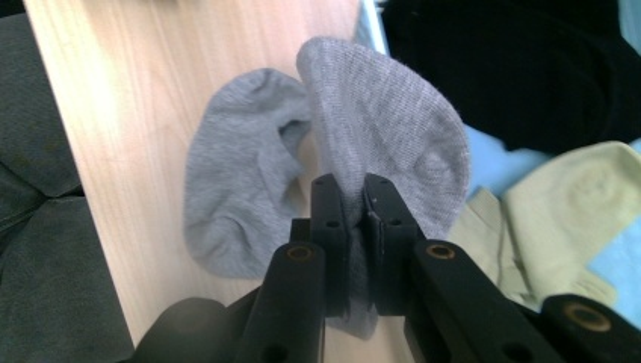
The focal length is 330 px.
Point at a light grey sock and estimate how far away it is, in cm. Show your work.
Pixel: (244, 165)
Edges: (228, 276), (259, 70)
Size in pixels = sqrt((259 - 228)^2 + (276 - 70)^2) = 208 px
Physical size: about 14.1 cm
Depth = focal length * physical size / size in pixels = 330 * 14.1 / 208 = 22.4 cm
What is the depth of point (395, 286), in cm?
7.8
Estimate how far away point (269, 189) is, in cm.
21.6
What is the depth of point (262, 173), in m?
0.217
